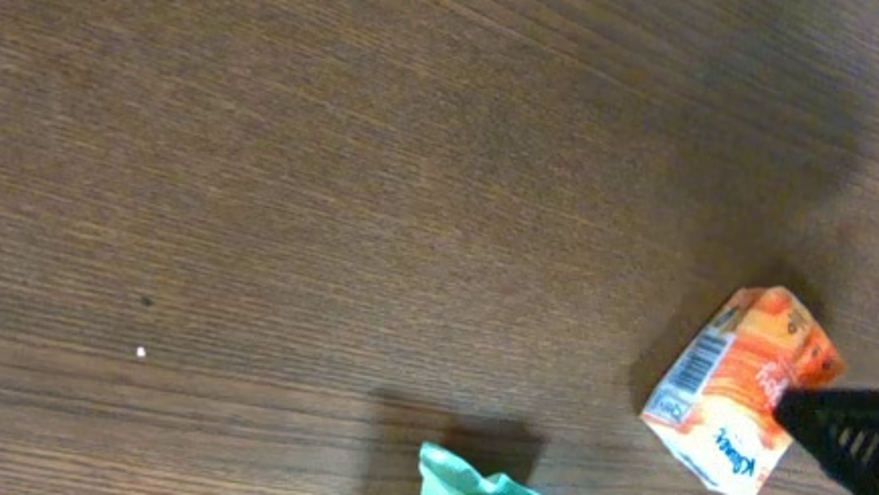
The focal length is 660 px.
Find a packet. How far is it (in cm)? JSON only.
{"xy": [762, 352], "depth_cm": 25.9}
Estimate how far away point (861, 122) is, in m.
0.29
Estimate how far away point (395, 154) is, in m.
0.23
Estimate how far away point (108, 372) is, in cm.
21.1
